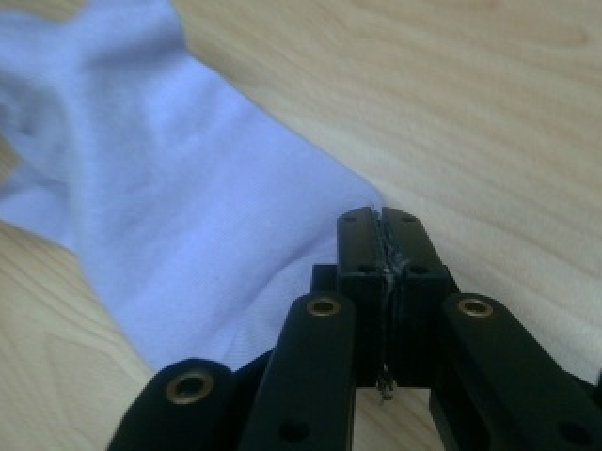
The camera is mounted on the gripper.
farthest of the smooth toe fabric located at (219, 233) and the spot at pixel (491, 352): the smooth toe fabric located at (219, 233)
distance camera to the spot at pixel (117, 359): 15 cm
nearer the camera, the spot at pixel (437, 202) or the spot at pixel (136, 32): the spot at pixel (136, 32)
